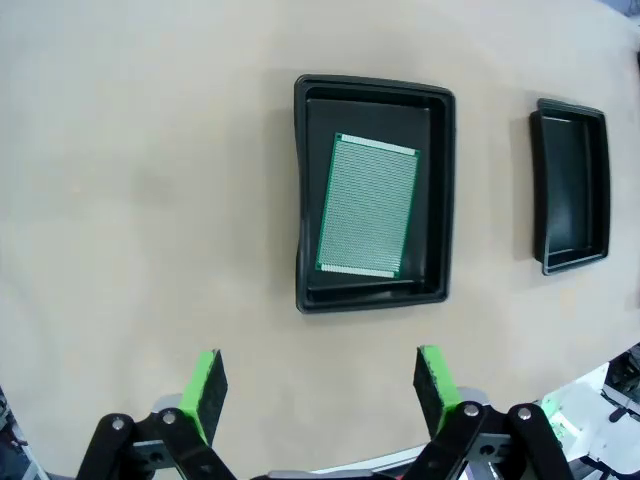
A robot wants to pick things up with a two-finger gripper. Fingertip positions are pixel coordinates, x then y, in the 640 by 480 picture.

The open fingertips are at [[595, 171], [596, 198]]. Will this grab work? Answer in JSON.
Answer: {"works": false, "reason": "too_narrow"}

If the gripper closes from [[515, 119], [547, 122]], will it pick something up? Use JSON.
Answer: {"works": false, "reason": "off_balance"}

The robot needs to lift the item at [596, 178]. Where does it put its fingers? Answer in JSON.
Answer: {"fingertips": [[519, 175], [550, 175]]}

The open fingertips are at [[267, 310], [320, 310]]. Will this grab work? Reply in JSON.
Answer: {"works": false, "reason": "finger_hits_object"}

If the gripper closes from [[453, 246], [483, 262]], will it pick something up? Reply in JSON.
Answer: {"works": false, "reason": "misses"}

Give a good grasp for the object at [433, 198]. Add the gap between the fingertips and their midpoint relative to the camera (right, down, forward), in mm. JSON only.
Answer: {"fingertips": [[407, 208], [461, 208]], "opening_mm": 58, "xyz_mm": [107, -34, 321]}

